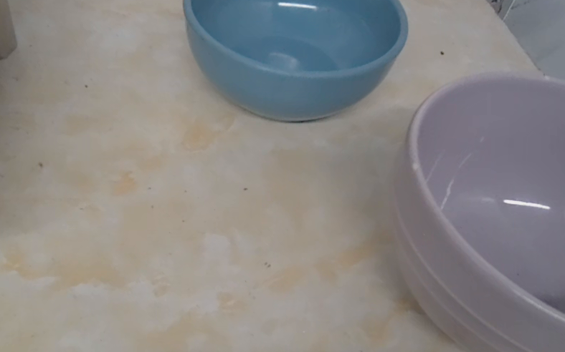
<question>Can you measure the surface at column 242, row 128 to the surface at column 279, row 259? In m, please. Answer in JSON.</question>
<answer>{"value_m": 0.077}</answer>
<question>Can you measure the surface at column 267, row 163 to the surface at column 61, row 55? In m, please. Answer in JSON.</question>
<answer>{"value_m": 0.136}</answer>
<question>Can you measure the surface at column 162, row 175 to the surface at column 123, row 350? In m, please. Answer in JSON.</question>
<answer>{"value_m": 0.083}</answer>
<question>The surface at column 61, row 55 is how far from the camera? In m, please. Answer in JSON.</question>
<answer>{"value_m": 0.268}</answer>
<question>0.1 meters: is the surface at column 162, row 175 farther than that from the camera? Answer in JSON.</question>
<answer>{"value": true}</answer>
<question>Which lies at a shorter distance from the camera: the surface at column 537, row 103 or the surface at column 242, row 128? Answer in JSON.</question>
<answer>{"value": "surface at column 537, row 103"}</answer>
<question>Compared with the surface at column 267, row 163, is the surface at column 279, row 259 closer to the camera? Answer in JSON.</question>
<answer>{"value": true}</answer>
